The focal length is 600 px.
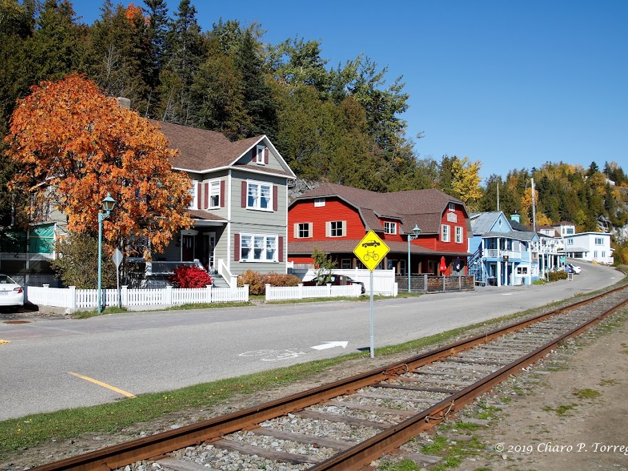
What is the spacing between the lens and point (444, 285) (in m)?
43.4

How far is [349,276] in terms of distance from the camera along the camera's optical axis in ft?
130

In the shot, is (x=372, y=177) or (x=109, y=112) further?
(x=372, y=177)

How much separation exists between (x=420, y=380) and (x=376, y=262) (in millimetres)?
3362

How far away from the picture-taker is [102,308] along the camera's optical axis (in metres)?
23.0

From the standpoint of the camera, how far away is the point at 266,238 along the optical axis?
119 feet

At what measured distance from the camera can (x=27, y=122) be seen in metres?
27.5

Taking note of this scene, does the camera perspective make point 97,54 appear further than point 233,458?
Yes

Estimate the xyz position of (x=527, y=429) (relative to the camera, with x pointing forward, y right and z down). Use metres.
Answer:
(7.47, 2.68, 2.43)

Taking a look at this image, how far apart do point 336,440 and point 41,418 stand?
163 inches

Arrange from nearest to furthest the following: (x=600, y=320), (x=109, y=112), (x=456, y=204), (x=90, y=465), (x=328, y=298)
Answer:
(x=90, y=465) → (x=600, y=320) → (x=109, y=112) → (x=328, y=298) → (x=456, y=204)

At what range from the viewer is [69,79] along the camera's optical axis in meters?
30.2

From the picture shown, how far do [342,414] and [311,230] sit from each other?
139 feet

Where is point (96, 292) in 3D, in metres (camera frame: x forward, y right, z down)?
(23.18, -8.39, 2.21)

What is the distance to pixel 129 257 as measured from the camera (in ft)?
91.3

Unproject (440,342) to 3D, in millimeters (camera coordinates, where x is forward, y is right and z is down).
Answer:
(15675, 3313, 2805)

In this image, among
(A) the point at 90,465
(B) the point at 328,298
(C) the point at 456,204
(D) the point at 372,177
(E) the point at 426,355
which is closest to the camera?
(A) the point at 90,465

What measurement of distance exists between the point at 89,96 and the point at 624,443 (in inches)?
1049

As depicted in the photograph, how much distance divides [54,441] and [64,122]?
22.3m

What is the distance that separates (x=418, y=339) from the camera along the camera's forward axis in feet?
54.6

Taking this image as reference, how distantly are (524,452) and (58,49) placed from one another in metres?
47.4

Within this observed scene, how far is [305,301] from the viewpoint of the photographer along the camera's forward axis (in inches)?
1207

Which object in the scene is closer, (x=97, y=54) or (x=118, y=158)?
(x=118, y=158)
